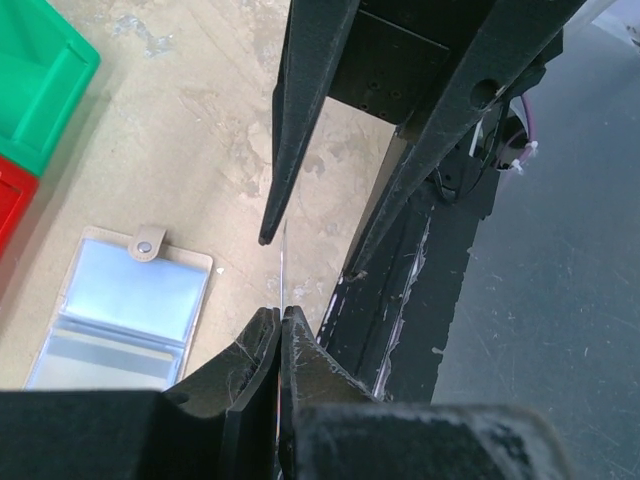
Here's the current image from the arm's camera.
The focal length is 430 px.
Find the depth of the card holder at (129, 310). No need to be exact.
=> 33 centimetres
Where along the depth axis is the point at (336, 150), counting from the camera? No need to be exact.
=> 43 centimetres
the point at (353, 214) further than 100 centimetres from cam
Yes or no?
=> no
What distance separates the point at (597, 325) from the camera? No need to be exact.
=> 44 centimetres
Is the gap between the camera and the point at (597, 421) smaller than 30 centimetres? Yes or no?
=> no
